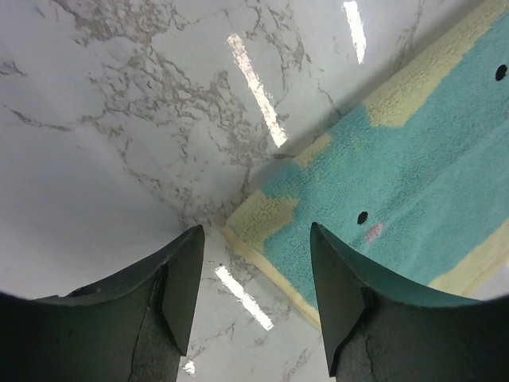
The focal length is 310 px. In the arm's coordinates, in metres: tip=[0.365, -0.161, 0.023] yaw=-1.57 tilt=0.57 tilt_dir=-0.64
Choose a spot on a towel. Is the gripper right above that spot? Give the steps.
Towel: at (406, 179)
Where the gripper would land: (254, 229)
Offset right in the image ≈ 0.094 m
Offset up in the image ≈ 0.011 m
Image right, in the arm's axes = (cos(yaw), sin(yaw)) = (cos(-1.57), sin(-1.57)) = (0.001, -1.000)
Image up, in the arm's axes = (-sin(yaw), cos(yaw)) = (1.000, 0.001)
Move = offset right · image right + offset up · image up = 0.094 · (0.001, -1.000) + 0.011 · (1.000, 0.001) = (0.011, -0.094) m
Target = tip + move = (0.365, -0.161) + (0.011, -0.094) = (0.376, -0.255) m
Distance to move = √(0.011² + (-0.094)²) = 0.095 m
Lined up (within 0.02 m)? 0.095 ≥ 0.02, so no
